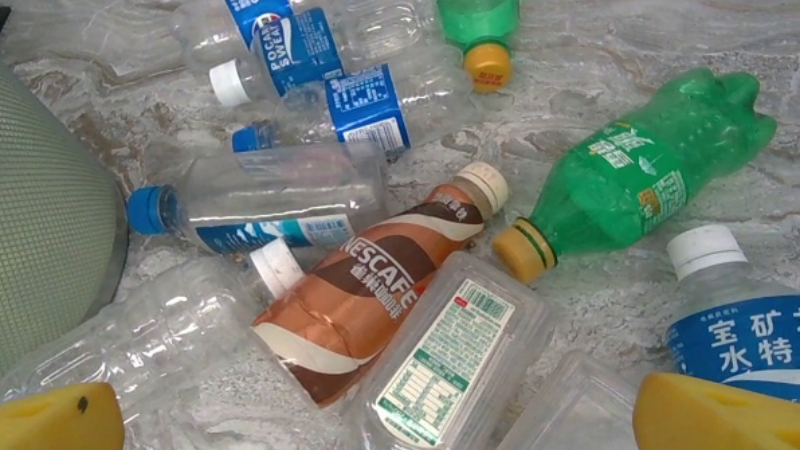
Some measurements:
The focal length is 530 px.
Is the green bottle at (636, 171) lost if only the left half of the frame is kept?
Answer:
Yes.
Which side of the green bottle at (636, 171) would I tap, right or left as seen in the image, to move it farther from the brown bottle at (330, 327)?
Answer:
Left.
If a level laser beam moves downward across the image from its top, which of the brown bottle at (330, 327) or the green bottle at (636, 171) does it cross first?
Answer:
The green bottle.
